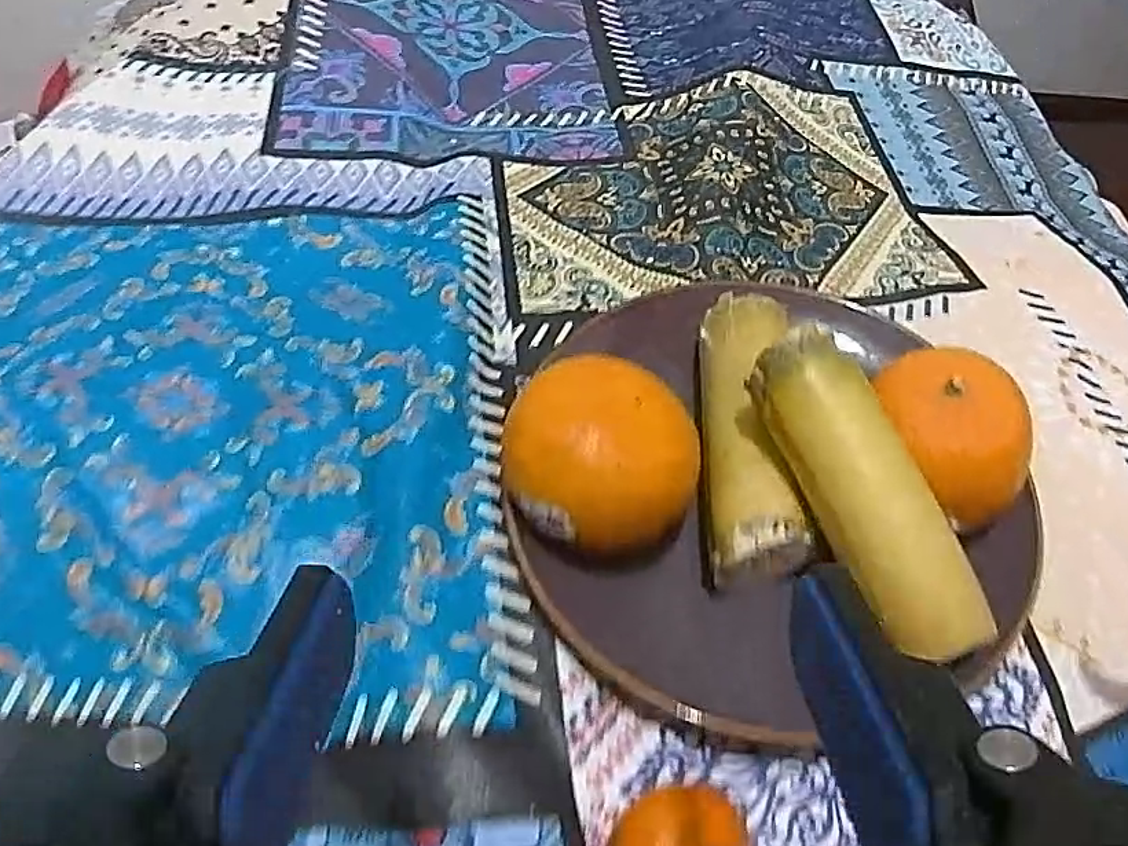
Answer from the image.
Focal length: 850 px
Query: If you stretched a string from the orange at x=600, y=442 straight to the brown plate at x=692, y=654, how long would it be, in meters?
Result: 0.072 m.
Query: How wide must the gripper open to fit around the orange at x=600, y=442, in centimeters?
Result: 6.0 cm.
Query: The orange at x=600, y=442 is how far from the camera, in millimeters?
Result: 248 mm.
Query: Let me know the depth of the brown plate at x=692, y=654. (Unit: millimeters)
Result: 248 mm.
